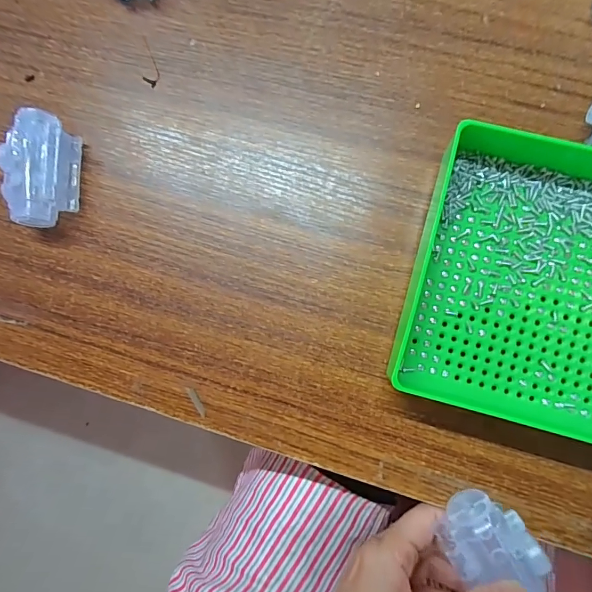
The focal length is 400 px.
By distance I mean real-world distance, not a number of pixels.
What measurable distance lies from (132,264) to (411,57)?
0.225m

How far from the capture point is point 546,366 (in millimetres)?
223

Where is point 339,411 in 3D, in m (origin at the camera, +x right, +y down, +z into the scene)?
(0.027, 0.072, 0.242)

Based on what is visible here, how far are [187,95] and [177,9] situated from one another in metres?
0.063

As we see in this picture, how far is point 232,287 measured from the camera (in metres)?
0.254

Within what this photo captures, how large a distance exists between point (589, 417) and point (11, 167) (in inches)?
14.66

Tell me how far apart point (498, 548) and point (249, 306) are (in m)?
0.190

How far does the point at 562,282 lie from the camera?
0.226 metres

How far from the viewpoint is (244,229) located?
25.8cm

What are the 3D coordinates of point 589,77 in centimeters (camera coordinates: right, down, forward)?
(18.2, -13.5, 24.9)

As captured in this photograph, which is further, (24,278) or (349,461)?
(24,278)

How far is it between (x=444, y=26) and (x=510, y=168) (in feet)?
0.347

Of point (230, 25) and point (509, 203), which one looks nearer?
point (509, 203)

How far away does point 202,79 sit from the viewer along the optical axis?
0.887ft

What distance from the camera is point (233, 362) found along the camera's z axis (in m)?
0.251

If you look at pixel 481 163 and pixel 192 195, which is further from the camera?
pixel 192 195

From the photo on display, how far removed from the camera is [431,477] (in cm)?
23.4

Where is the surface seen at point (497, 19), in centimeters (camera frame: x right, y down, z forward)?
(12.8, -17.6, 25.7)

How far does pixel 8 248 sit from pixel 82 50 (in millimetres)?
145

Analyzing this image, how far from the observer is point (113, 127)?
0.877 ft

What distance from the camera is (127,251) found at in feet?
0.858
